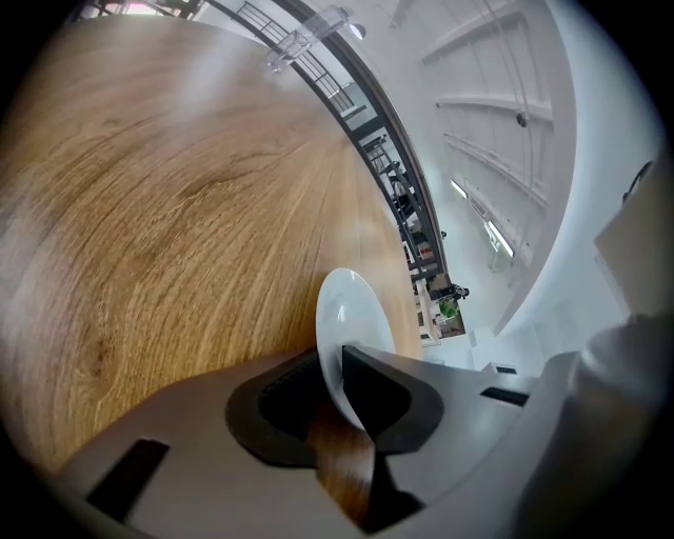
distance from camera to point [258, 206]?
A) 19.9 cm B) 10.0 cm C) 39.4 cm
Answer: B
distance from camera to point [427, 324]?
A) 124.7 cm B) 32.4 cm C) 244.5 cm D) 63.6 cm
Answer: A
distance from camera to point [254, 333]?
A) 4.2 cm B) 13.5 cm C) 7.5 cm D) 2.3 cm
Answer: C
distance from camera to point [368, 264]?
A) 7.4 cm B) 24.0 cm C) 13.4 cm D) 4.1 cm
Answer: B
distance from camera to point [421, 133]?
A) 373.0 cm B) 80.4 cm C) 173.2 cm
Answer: A
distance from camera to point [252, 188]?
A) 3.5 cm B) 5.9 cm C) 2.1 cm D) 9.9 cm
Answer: D
